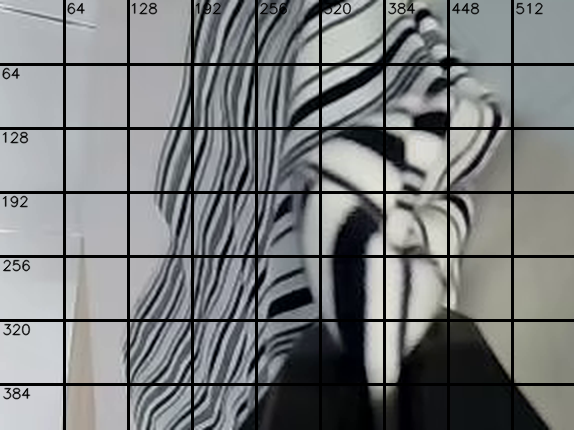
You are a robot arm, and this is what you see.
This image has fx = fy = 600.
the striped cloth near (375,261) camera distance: 7 cm
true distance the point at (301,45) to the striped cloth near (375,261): 10 cm
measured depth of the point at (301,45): 16 cm
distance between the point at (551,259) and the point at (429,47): 6 cm
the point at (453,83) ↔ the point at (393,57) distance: 2 cm
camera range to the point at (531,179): 11 cm
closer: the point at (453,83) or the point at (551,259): the point at (551,259)
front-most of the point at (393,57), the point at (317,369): the point at (317,369)
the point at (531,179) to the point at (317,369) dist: 6 cm
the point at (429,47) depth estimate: 13 cm
